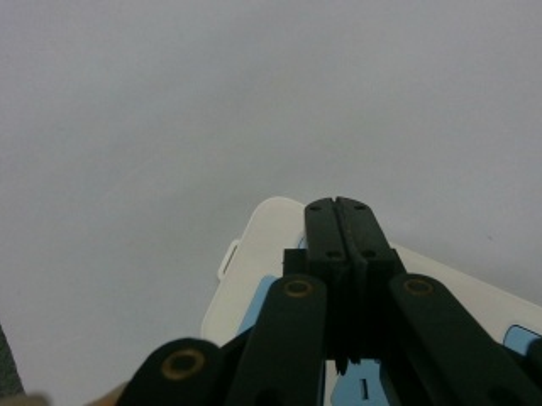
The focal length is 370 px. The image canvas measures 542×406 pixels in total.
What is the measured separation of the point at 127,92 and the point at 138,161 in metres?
0.04

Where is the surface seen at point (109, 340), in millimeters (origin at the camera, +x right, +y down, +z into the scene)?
(-77, 67, 184)

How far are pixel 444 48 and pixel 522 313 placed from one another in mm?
131

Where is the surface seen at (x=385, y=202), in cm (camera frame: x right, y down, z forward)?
(5.5, 0.0, 17.2)

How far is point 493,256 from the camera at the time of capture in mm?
159

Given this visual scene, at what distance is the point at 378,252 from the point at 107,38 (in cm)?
20.3

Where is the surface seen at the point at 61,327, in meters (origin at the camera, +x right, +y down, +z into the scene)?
(-0.102, 0.061, 0.189)

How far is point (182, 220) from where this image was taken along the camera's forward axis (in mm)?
188

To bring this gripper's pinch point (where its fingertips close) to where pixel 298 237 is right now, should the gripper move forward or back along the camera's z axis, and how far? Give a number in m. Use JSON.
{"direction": "forward", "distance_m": 0.036}

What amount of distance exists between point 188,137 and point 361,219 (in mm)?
124

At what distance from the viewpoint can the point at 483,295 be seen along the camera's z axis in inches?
5.18

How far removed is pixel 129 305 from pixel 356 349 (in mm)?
140

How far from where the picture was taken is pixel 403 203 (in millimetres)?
170

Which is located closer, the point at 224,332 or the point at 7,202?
the point at 224,332

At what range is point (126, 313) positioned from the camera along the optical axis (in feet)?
0.61

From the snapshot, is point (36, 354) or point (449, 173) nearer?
point (449, 173)

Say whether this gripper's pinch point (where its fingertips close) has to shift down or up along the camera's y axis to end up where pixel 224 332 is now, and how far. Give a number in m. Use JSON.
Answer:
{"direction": "down", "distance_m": 0.043}

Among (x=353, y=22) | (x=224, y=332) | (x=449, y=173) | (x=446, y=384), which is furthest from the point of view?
(x=353, y=22)

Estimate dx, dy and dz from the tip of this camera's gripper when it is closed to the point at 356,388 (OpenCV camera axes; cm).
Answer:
(1.2, 6.1, 2.1)

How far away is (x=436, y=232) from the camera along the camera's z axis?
0.543ft

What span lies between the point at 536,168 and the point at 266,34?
15.1 centimetres

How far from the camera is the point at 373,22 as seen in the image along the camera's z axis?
18.7 cm

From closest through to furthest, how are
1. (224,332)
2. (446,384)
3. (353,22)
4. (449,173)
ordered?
(446,384), (224,332), (449,173), (353,22)

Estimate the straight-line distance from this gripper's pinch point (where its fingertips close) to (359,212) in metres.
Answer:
0.01

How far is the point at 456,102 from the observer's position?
0.568ft

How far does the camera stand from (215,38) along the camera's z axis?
201 millimetres

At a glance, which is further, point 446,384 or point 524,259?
point 524,259
